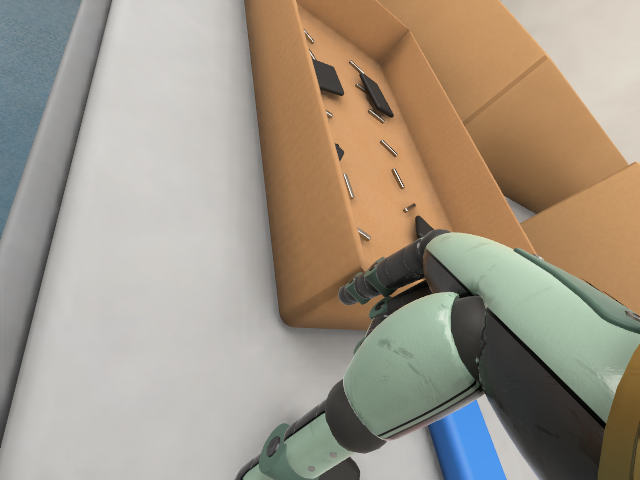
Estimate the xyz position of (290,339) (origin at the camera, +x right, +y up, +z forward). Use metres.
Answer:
(-0.021, -0.071, 0.237)

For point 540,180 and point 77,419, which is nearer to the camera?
point 77,419

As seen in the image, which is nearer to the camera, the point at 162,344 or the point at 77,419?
the point at 77,419

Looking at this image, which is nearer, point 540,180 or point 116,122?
point 116,122

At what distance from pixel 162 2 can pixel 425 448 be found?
49.0 centimetres

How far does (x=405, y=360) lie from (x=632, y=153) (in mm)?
1748

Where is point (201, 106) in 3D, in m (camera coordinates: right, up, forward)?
(-0.108, 0.122, 0.305)

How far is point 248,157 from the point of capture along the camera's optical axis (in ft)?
1.014

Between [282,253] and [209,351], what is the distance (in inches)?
3.36

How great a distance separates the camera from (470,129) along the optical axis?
59.1cm

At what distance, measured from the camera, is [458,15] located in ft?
2.062

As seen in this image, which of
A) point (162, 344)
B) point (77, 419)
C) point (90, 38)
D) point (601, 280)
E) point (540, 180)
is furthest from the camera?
point (540, 180)

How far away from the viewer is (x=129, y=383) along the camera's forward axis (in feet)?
0.548

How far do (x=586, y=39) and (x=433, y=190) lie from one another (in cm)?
161.7

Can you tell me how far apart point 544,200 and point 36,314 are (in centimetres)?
102.0

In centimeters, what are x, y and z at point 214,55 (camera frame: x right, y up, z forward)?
(-11.3, 19.8, 35.9)

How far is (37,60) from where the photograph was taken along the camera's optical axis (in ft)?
3.547

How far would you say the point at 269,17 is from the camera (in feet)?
1.217

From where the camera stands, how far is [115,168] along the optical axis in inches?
8.72

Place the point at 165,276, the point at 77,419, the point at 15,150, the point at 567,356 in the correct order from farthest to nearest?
the point at 15,150 → the point at 165,276 → the point at 77,419 → the point at 567,356

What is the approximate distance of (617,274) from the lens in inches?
17.52

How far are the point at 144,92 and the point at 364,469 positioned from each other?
32.6 cm

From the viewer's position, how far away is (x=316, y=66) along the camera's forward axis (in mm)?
464
